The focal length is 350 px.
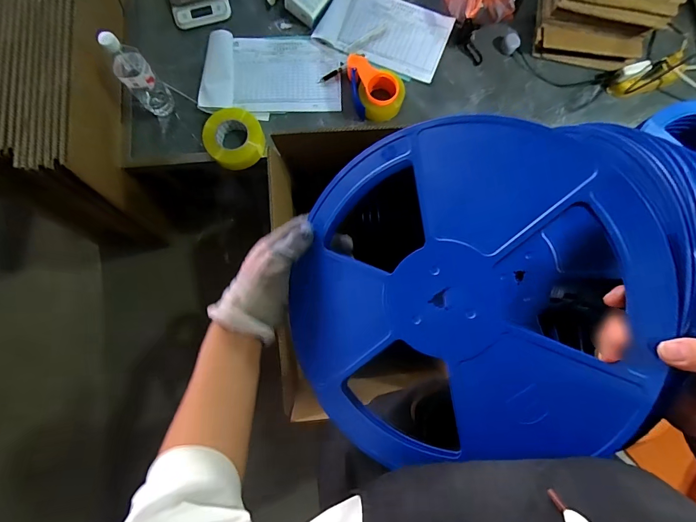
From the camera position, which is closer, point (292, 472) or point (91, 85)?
point (91, 85)

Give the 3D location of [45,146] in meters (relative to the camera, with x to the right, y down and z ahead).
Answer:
(-0.545, -0.206, 0.638)

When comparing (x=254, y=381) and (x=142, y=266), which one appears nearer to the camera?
(x=254, y=381)

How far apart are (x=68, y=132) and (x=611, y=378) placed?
86.8 cm

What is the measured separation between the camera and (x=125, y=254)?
1.292 m

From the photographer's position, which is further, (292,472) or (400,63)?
(292,472)

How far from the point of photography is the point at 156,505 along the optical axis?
0.847 feet

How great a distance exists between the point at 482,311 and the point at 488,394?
0.067 meters

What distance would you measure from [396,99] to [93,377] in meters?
1.292

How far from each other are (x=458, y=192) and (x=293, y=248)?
168mm

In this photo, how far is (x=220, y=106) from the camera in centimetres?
87.2

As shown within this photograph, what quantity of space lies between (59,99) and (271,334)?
0.665 metres

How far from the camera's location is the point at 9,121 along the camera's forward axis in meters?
0.629

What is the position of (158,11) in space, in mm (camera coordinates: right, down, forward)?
(-488, -643, 913)

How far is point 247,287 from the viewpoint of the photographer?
0.354 metres

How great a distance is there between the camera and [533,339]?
0.929ft

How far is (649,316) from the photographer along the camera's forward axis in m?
0.256

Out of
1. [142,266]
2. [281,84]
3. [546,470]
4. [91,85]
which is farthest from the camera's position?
[142,266]

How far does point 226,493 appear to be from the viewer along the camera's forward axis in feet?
0.997

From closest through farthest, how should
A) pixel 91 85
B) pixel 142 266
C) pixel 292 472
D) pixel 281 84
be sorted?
pixel 91 85 → pixel 281 84 → pixel 292 472 → pixel 142 266

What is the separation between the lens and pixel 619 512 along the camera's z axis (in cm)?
20.2

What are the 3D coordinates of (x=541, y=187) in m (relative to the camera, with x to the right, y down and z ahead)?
(0.158, -0.060, 0.289)

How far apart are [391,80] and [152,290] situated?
1.129 meters
